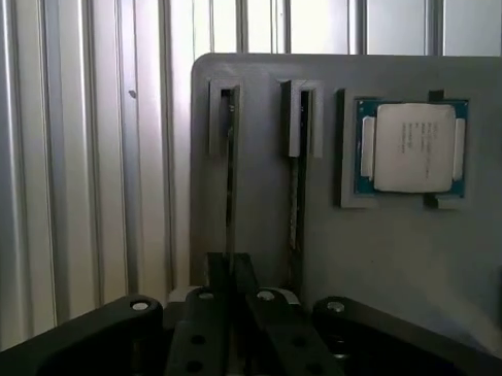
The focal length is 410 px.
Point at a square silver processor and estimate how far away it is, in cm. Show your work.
Location: (414, 132)
Edge pixels: (415, 192), (418, 103)
Apparent size = √((418 - 415)² + (192 - 103)²) = 89 px
Actual size ≈ 4.2 cm
Distance from the camera = focal length × actual size / apparent size = 410 × 4.2 / 89 = 19.3 cm
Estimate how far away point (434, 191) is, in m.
0.19
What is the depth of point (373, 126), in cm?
19.1
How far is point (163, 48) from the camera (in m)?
0.21
